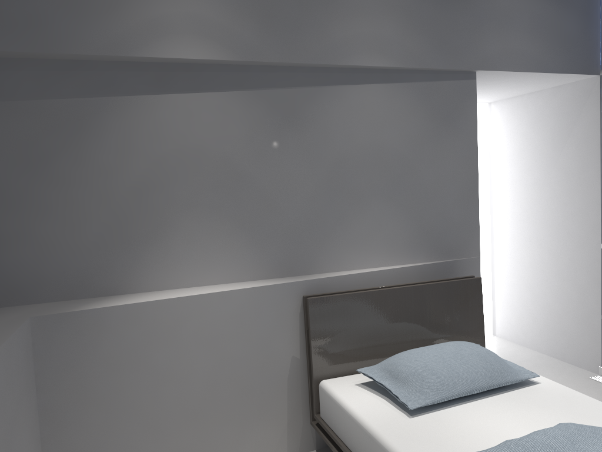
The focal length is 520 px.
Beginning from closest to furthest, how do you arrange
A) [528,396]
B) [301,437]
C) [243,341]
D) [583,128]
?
[528,396] → [243,341] → [301,437] → [583,128]

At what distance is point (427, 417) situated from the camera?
2.10 m

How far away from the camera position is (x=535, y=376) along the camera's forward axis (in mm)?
2383

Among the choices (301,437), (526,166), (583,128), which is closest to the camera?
(301,437)

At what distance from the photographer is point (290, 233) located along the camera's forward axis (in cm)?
276

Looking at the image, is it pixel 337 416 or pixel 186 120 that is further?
pixel 186 120

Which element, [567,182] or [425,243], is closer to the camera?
[425,243]

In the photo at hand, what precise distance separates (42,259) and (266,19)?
1.56 meters

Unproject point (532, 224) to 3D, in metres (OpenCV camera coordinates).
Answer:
(1.79, -0.01, 4.03)

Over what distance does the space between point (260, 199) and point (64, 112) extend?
1.00m

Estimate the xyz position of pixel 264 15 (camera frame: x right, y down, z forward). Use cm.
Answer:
(-18, -104, 257)

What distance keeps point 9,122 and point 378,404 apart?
2034 mm

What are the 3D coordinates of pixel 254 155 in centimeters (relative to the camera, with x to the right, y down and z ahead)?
(-24, -36, 267)

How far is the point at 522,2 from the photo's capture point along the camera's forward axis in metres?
3.13

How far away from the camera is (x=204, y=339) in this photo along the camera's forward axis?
8.01 feet

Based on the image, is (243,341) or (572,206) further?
(572,206)

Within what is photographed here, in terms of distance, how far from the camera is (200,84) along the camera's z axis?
101 inches

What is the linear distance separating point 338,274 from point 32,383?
150 centimetres

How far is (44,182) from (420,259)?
6.58 feet

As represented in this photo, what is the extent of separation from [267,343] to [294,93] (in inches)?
50.6

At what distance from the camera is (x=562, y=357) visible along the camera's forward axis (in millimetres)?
3846

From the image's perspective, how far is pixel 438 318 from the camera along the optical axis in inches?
111

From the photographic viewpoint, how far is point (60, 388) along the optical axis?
218 cm
